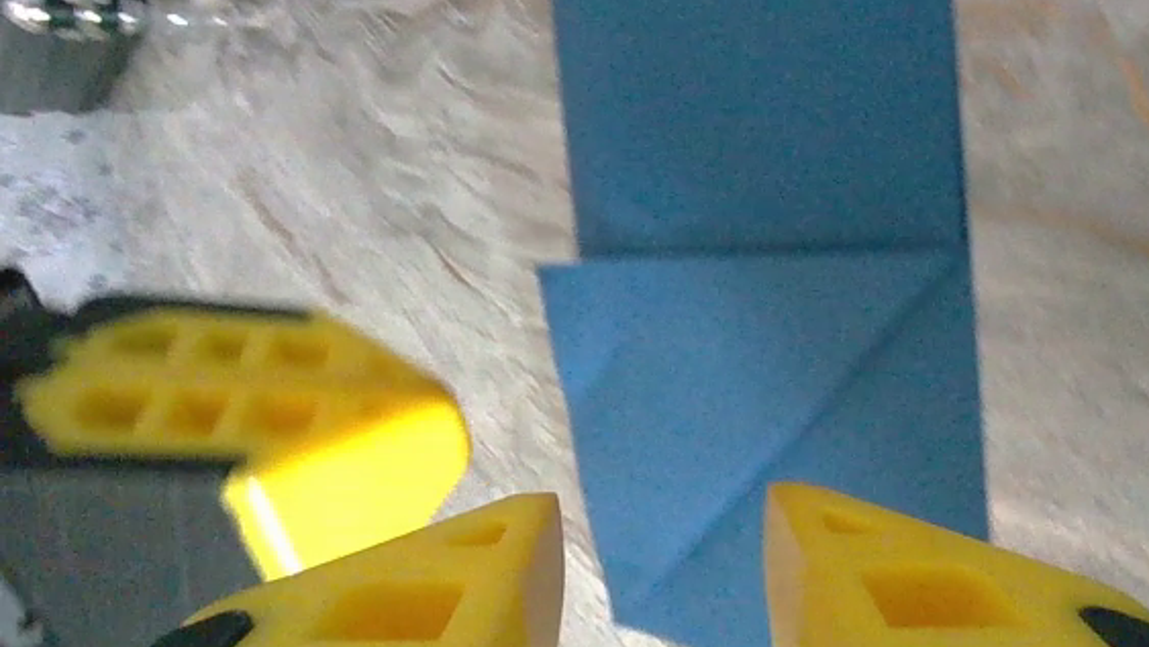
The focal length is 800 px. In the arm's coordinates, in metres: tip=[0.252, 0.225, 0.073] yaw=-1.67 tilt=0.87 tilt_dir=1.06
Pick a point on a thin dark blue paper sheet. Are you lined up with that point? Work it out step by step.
Thin dark blue paper sheet: pixel (764, 317)
Where the gripper would land if it went straight down: (922, 403)
Gap right in the picture ≈ -0.034 m
Gap up in the picture ≈ 0.010 m
Picture right, in the arm's axes = (cos(yaw), sin(yaw)) = (cos(-1.67), sin(-1.67)) = (-0.099, -0.995)
Picture up, in the arm's axes = (-sin(yaw), cos(yaw)) = (0.995, -0.099)
Move = gap right × picture right + gap up × picture up = -0.034 × (-0.099, -0.995) + 0.010 × (0.995, -0.099) = (0.013, 0.033) m
New position = tip + move = (0.252, 0.225) + (0.013, 0.033) = (0.265, 0.258) m
Length of the move = √(0.013² + 0.033²) = 0.035 m
Lined up (within 0.02 m)? 0.035 ≥ 0.02, so no
